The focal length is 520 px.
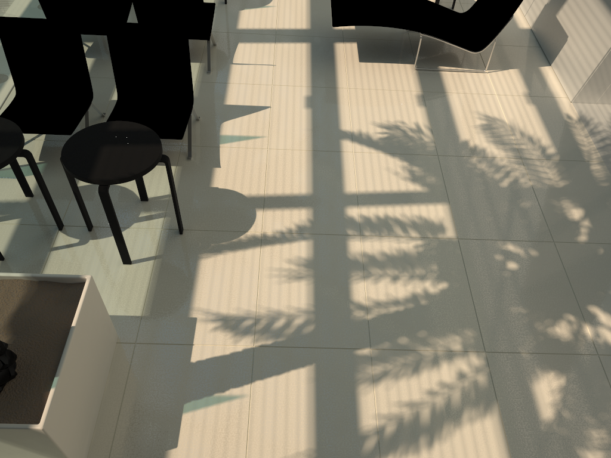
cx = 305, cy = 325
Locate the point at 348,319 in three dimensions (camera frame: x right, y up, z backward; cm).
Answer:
(32, 5, -382)

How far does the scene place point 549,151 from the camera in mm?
5157

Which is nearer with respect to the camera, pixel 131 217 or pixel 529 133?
pixel 131 217

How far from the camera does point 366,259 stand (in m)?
4.18

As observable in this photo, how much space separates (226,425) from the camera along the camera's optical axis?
328 centimetres

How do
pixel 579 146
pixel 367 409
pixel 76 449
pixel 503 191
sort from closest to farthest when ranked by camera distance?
pixel 76 449, pixel 367 409, pixel 503 191, pixel 579 146

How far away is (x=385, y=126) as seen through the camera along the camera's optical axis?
5.28 m

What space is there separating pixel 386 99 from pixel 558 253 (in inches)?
99.3

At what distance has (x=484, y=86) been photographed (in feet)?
19.1

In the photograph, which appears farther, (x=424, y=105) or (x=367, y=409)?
(x=424, y=105)

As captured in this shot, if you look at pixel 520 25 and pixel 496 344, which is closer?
pixel 496 344

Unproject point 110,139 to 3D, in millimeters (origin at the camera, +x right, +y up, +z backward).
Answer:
(-1386, 1327, -3700)

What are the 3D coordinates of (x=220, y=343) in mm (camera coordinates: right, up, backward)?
(-596, -122, -3645)

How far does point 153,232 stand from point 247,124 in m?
1.69

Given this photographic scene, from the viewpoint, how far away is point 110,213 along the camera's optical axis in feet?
11.9

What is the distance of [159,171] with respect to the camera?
470 cm

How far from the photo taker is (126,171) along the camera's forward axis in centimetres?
350

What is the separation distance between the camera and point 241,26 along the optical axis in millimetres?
6390

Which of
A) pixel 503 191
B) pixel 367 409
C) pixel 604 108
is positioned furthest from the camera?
pixel 604 108

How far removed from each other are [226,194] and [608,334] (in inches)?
128

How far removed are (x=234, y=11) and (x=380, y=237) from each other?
427 cm

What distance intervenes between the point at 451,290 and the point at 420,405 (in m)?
1.07

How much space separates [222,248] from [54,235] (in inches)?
53.2
